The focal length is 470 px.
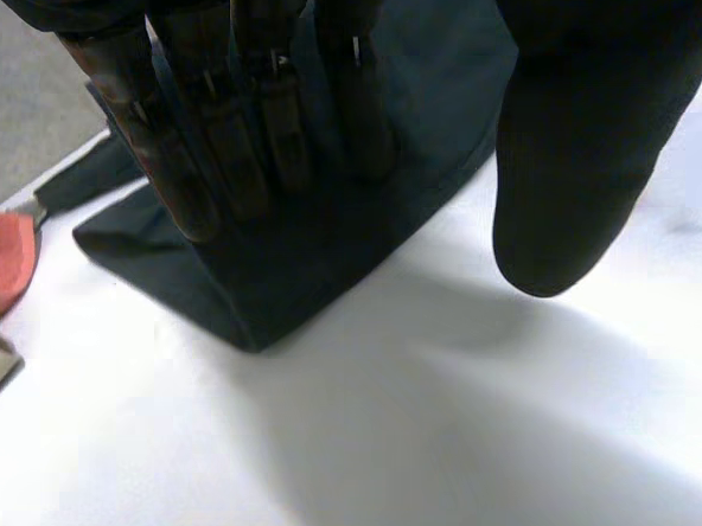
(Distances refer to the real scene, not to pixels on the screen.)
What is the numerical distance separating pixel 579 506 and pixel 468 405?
3.6cm

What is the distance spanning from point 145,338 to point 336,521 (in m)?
0.121

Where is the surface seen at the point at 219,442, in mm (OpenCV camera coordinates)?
(-42, 57, 146)

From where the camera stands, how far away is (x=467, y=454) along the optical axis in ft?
0.415

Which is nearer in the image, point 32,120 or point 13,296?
point 13,296

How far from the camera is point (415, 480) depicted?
0.124 meters

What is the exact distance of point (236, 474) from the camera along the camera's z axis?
0.136 m

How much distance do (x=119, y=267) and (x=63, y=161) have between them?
43.9 cm

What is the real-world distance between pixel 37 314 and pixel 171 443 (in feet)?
0.535

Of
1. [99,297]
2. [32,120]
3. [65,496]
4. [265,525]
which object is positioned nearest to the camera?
[265,525]

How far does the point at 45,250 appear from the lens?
13.22 inches

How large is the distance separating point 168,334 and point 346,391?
89 millimetres

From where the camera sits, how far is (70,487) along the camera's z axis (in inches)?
6.12

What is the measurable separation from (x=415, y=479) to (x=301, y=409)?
4.1 cm

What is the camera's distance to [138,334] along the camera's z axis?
0.668 feet

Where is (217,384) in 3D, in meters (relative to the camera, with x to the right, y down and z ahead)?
(-0.047, 0.043, 0.164)

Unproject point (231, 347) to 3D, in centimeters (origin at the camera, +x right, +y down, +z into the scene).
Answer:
(-4.5, 3.2, 17.5)

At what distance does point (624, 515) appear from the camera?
10.8cm

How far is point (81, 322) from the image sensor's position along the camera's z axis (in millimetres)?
232

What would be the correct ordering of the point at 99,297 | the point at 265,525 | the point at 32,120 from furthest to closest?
the point at 32,120 → the point at 99,297 → the point at 265,525

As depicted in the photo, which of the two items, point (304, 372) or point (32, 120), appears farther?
point (32, 120)

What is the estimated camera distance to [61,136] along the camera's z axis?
0.596 m

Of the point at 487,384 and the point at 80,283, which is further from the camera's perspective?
the point at 80,283
